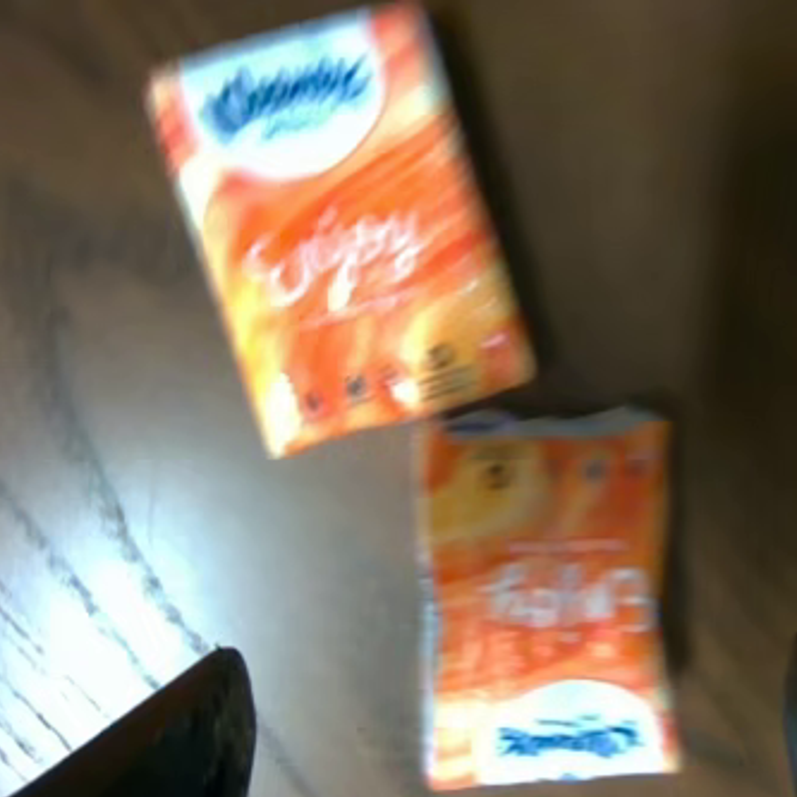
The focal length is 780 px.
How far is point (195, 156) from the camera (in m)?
0.14
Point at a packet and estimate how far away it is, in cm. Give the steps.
Pixel: (305, 118)
Edges: (207, 268), (474, 182)
Size in the image = √((474 - 207)² + (268 - 182)²) = 281 px
True size ≈ 5.2 cm
Depth = focal length × true size / size in the image = 780 × 5.2 / 281 = 14.4 cm
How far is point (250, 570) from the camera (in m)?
0.17
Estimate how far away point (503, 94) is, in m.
0.17
